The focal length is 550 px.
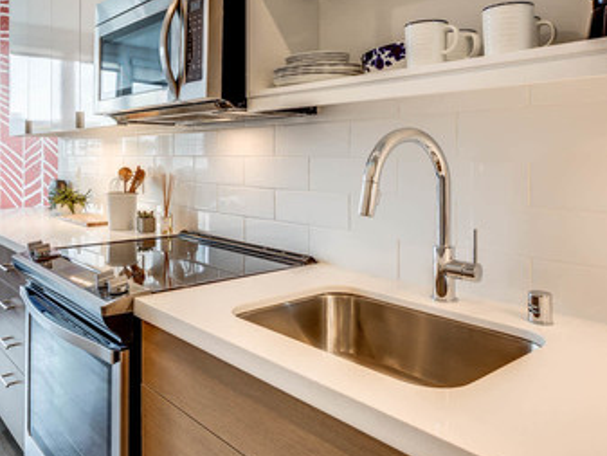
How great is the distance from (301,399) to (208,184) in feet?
4.48

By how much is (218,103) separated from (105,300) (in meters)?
0.60

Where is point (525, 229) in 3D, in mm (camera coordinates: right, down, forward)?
(462, 4, 1246)

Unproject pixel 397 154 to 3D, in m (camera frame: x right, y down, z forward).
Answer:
(0.23, -0.19, 1.44)

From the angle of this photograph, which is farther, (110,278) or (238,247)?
(238,247)

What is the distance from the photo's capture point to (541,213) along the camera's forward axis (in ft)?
4.00

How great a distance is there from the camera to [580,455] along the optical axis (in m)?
0.63

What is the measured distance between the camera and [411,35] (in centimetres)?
115

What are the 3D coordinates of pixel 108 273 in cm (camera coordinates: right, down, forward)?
(-47, 11, 127)

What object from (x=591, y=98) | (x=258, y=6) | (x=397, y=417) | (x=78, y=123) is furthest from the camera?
(x=78, y=123)

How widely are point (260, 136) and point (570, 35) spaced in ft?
3.05

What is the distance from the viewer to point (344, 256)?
1.57 m

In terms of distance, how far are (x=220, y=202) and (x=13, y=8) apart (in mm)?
1941

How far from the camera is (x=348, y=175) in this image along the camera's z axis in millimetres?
1544

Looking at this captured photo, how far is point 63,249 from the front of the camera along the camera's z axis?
5.83ft

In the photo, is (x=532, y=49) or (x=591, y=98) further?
(x=591, y=98)

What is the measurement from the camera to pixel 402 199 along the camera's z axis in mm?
1439

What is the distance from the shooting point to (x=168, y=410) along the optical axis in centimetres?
112

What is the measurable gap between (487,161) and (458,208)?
124mm

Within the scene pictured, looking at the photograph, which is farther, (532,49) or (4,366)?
(4,366)

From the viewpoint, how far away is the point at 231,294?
125cm

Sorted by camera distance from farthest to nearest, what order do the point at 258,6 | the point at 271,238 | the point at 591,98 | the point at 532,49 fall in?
the point at 271,238, the point at 258,6, the point at 591,98, the point at 532,49

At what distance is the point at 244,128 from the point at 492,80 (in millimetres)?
1046
